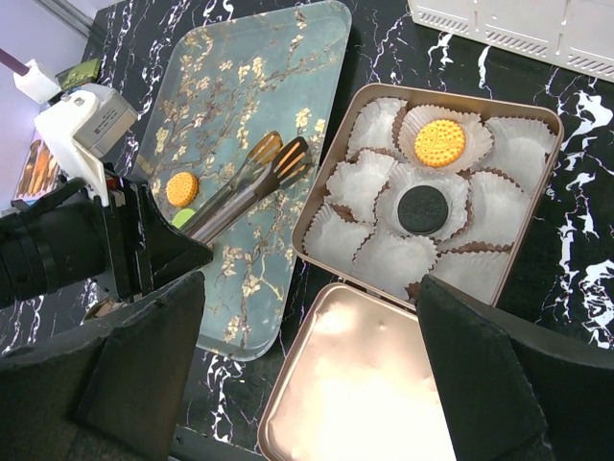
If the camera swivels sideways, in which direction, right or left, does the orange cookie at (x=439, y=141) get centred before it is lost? Right
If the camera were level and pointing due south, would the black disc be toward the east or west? West
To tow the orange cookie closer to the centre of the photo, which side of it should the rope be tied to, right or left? Left
